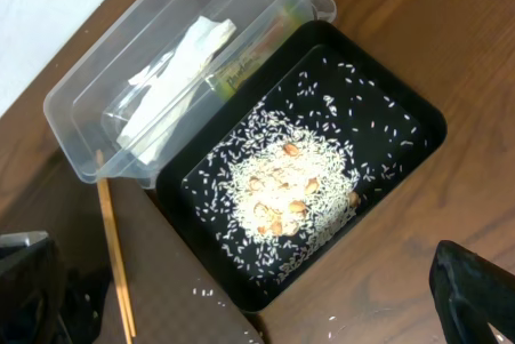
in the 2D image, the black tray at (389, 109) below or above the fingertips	above
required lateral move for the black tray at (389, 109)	right
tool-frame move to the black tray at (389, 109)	151 millimetres to the right, 63 millimetres down, 293 millimetres forward
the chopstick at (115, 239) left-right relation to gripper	left
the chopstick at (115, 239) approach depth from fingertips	302 millimetres
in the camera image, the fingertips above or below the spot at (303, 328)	above
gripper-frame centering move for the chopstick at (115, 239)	165 millimetres to the left, 244 millimetres down
